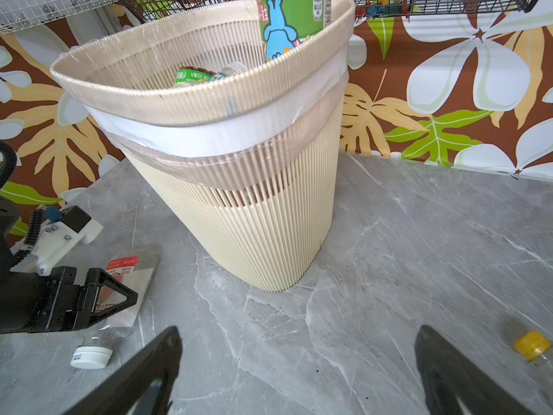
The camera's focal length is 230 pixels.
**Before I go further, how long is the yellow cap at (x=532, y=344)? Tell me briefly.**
That's around 1.2 inches.

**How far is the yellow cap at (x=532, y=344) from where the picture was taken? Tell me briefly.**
Roughly 9.8 inches from the viewpoint.

